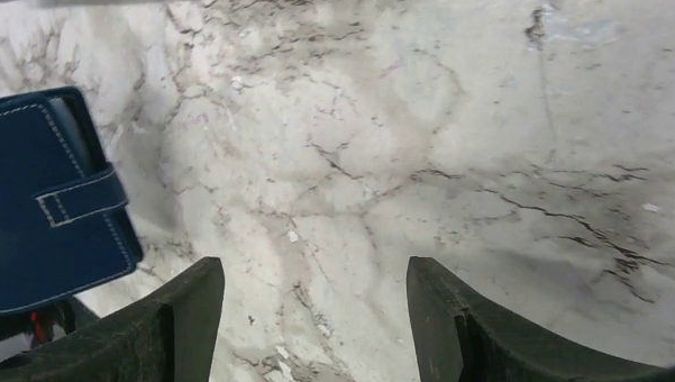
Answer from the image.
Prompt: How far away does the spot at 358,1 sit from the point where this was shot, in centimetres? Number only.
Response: 17.3

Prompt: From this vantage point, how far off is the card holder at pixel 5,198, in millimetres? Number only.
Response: 212

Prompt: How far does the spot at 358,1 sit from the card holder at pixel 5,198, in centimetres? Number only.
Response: 17.3

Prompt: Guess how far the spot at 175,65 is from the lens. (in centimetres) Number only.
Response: 25.0

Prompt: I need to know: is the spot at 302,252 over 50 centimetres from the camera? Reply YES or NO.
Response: NO

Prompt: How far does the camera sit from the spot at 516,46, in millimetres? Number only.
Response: 142

